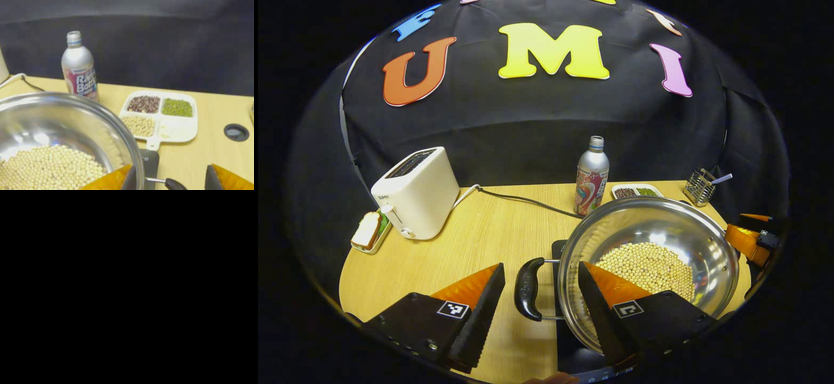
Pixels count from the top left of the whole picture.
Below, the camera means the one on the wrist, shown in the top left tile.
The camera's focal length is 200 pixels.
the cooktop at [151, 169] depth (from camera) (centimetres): 26.0
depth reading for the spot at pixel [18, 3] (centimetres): 59.0
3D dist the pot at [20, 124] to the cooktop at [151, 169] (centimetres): 21.9
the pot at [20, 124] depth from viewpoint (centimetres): 28.7
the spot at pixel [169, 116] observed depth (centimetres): 40.4
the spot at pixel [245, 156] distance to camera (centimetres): 29.2
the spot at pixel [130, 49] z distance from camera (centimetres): 61.5
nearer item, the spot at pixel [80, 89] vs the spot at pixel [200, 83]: spot at pixel [80, 89]
